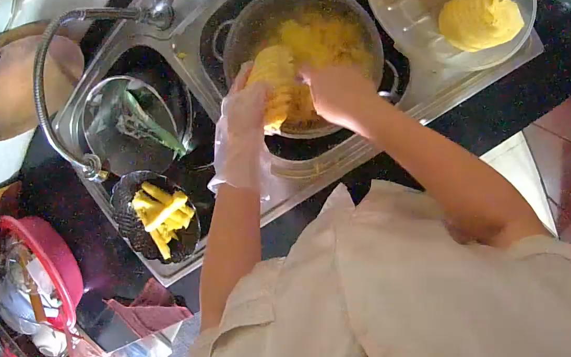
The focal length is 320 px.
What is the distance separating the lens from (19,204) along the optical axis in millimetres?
702

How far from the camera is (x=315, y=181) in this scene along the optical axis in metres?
0.51

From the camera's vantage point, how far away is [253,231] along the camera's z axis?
1.347 ft

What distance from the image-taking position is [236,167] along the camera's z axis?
1.333 ft

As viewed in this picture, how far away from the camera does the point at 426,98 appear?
0.43 metres

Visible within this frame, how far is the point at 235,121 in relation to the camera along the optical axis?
0.42m

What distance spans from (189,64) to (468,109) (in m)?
0.45

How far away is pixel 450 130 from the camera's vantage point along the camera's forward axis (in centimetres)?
42.6

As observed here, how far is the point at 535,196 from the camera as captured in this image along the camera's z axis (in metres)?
1.06

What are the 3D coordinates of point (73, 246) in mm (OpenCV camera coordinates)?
(-589, 176, 733)

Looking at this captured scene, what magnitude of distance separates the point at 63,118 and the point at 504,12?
81.1cm

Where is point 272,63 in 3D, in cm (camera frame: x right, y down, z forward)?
(-2.1, -17.9, 48.0)

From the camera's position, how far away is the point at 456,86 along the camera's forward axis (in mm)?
405

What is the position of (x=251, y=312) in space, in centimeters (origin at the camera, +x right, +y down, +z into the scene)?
(-2.8, 10.5, 24.0)
